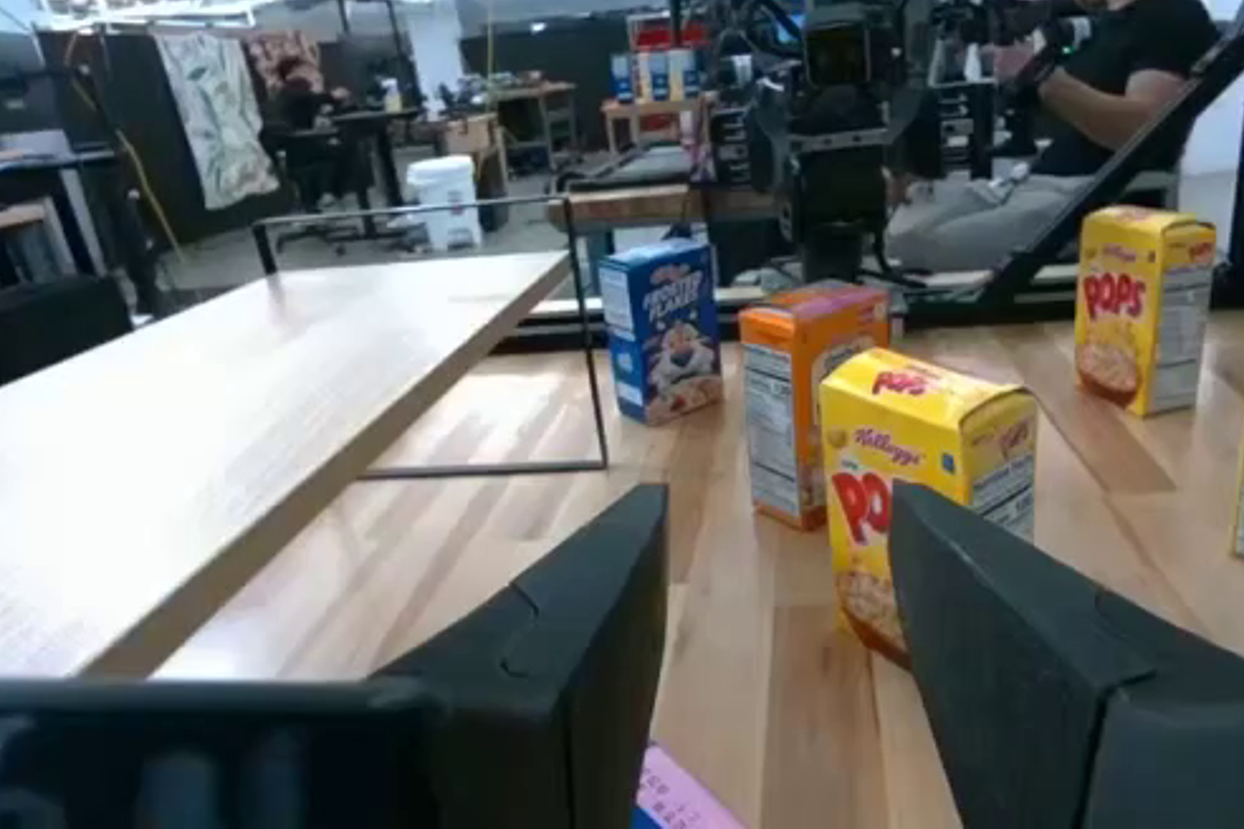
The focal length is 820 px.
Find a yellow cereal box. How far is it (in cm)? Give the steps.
Location: (1146, 246)
Endpoints: (1132, 410), (1150, 211)
Apparent size = √((1150 - 1132)² + (410 - 211)²) = 200 px
Actual size ≈ 13.0 cm
Depth = focal length · actual size / apparent size = 820 · 13.0 / 200 = 53.3 cm
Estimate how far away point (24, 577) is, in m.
0.190
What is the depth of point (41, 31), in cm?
391.0
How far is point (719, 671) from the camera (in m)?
0.354
